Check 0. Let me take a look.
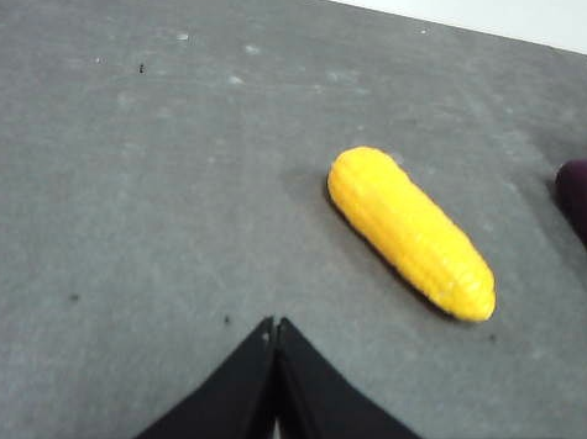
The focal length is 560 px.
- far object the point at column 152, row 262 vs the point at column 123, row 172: the point at column 123, row 172
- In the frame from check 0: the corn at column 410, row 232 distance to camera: 31.3 cm
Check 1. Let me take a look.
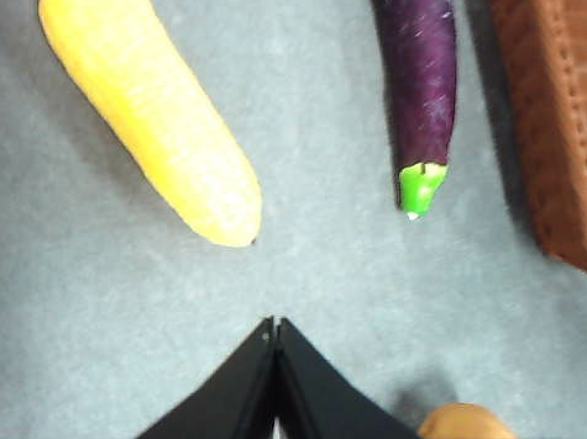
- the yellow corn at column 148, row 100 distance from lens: 22.6 cm
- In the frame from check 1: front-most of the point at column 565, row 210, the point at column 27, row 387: the point at column 27, row 387
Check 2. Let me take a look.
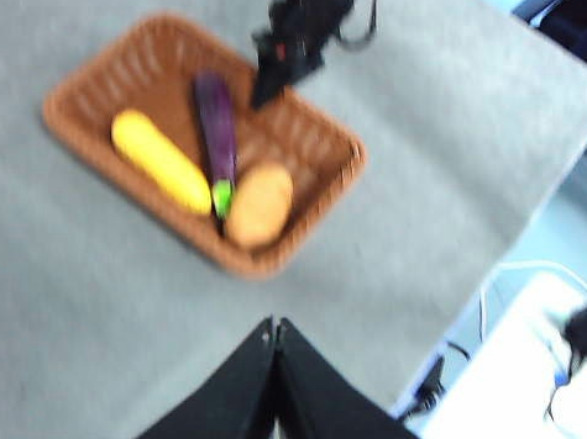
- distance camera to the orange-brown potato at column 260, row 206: 55.7 cm
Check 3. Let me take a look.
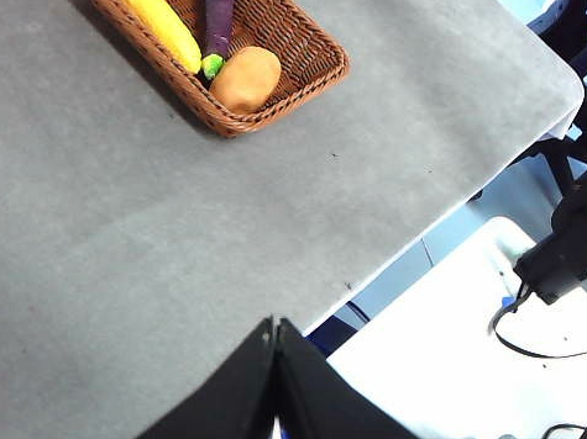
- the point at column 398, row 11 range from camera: 81.2 cm
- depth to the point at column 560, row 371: 58.7 cm
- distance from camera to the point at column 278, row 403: 11.3 cm
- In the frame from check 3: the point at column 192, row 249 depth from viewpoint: 49.8 cm
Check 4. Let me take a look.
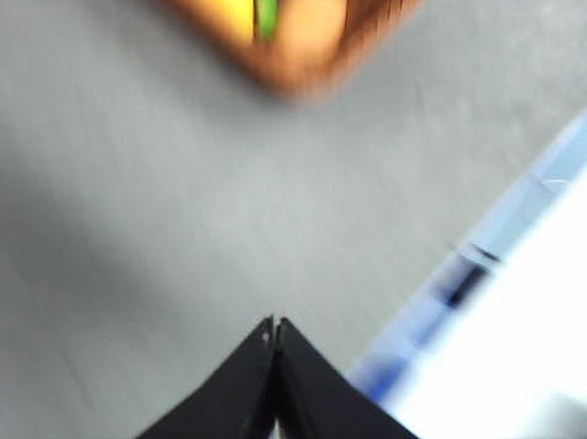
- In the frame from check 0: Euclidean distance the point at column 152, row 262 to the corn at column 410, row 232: 14.1 cm
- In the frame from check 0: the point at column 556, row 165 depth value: 49.5 cm
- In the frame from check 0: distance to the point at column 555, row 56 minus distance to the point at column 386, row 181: 40.9 cm
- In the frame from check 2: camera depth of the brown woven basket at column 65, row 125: 55.6 cm
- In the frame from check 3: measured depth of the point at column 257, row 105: 57.7 cm
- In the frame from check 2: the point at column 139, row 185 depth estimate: 53.6 cm
